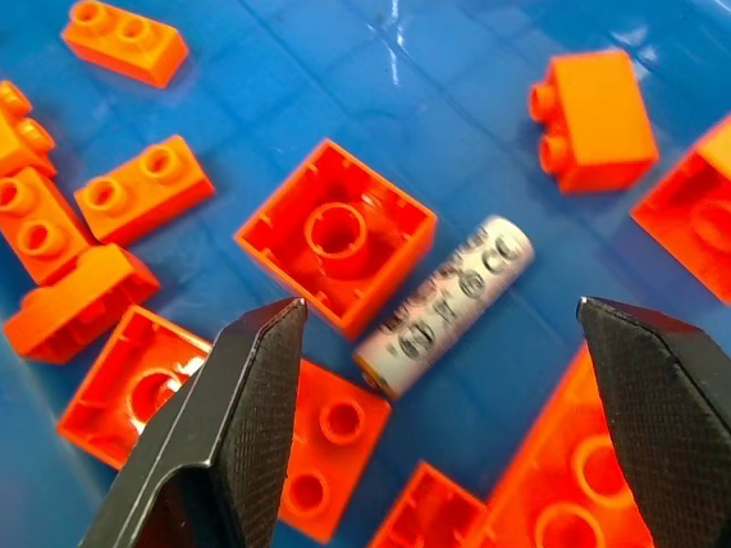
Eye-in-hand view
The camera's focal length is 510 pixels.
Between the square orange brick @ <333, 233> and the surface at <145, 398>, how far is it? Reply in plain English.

The straight-line distance between the surface at <145, 398> and the square orange brick @ <333, 233> is 6.4 centimetres.

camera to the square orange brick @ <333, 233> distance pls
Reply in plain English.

Judging by eye, the square orange brick @ <333, 233> is 13.8 centimetres from the camera.

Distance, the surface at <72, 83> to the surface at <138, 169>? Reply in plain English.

As the crow flies, the surface at <72, 83> to the surface at <138, 169> is 5.6 centimetres.

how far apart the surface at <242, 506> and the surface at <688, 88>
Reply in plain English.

The estimated distance from the surface at <688, 88> to the surface at <242, 506> is 17.5 centimetres.

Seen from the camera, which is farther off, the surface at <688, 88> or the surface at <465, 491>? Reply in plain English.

Between the surface at <688, 88> and the surface at <465, 491>, the one lying at greater depth is the surface at <688, 88>.

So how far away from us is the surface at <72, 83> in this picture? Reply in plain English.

The depth of the surface at <72, 83> is 17.5 centimetres.

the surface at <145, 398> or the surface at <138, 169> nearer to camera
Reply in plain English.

Comparing the surface at <145, 398> and the surface at <138, 169>, the smaller distance from the camera belongs to the surface at <145, 398>.

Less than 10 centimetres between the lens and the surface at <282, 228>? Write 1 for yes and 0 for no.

0

